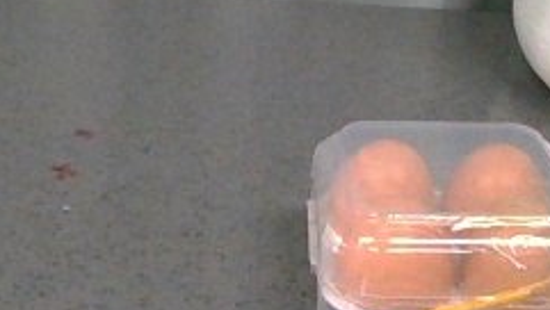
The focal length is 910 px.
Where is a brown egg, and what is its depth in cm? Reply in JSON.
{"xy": [393, 263], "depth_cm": 31.0}
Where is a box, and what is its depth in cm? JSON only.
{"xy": [453, 231], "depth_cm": 31.5}
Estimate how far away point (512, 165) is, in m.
0.353
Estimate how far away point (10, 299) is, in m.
0.364
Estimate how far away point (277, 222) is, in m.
0.430
